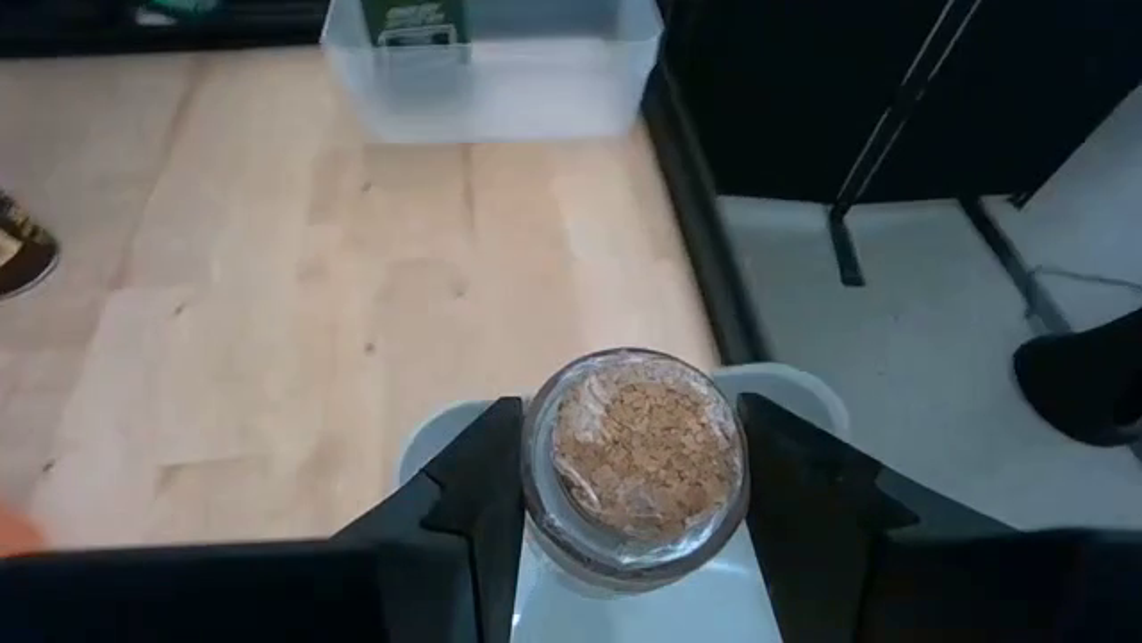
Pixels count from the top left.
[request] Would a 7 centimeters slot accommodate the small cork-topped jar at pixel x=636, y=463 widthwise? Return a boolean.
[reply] True
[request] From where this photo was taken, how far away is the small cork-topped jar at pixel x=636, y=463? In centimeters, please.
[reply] 8.7
